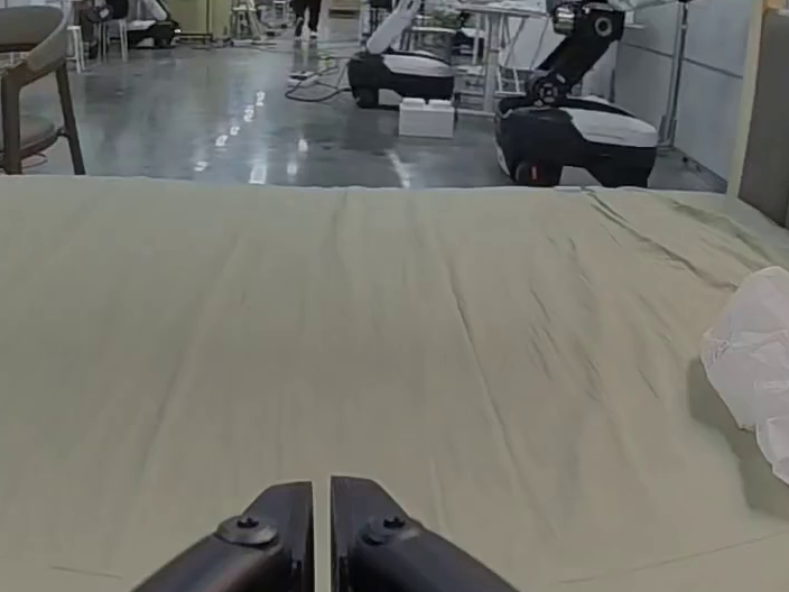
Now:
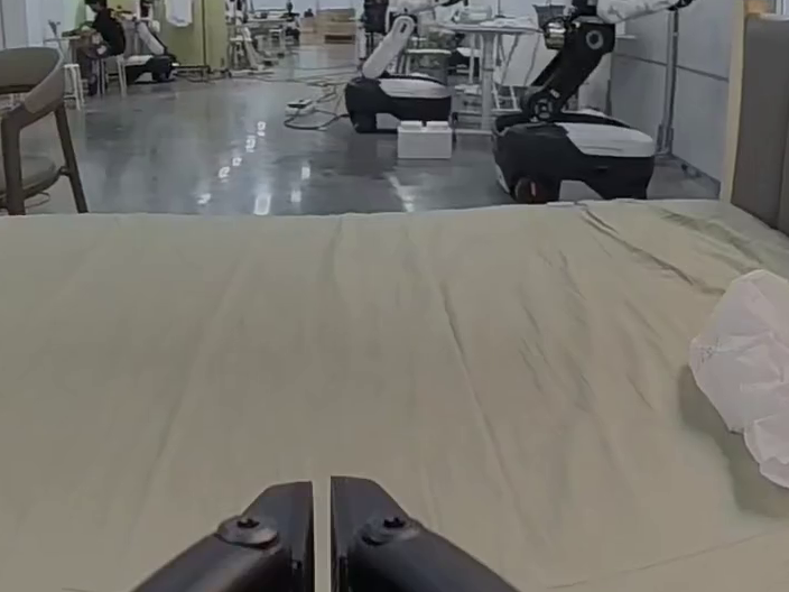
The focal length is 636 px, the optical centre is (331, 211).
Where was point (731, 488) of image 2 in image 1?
[741, 487]
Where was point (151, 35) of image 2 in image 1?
[155, 0]
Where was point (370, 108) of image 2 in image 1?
[372, 83]
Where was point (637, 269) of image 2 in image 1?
[645, 259]
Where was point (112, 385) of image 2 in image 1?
[109, 353]
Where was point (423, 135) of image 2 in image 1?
[425, 113]
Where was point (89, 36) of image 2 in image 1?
out of view
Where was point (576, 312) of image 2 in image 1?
[585, 299]
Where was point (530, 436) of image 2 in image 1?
[539, 424]
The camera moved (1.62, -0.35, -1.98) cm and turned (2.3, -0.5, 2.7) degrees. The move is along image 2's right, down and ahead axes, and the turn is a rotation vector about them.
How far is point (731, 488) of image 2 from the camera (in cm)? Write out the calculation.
Same point in image 1: (741, 487)
Lens distortion: too large to triangulate
Depth by eye ≈ 39.8 cm
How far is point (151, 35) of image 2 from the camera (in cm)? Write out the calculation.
Same point in image 1: (155, 0)
Lens distortion: too large to triangulate
Depth by eye ≈ 693.9 cm
